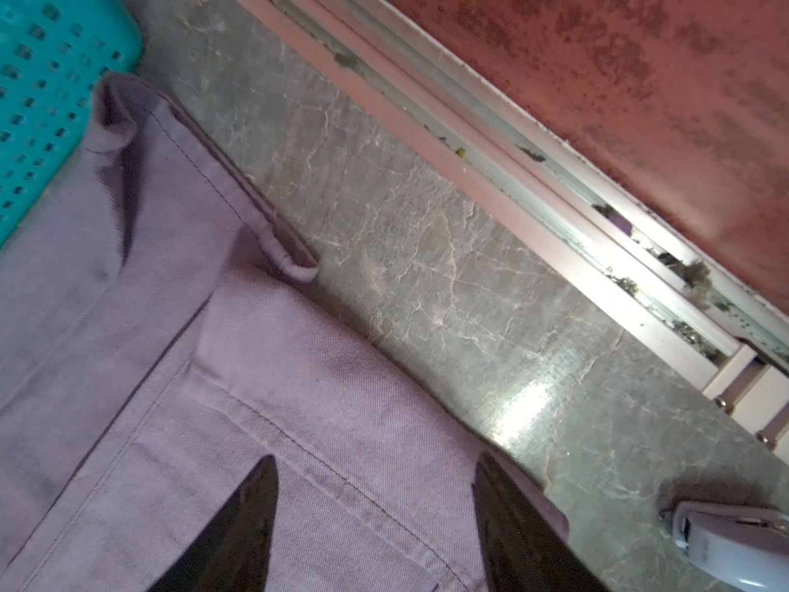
Q: vertical offset, wrist-cam image, gripper line to the teal basket at (4, 64)
A: 104 mm up
Q: Horizontally speaking, is the teal basket at (4, 64) right of the tool tip? Reply YES or NO.
A: NO
Q: How far does the hand need to go straight ahead to be even with the teal basket at (4, 64)?
A: 116 mm
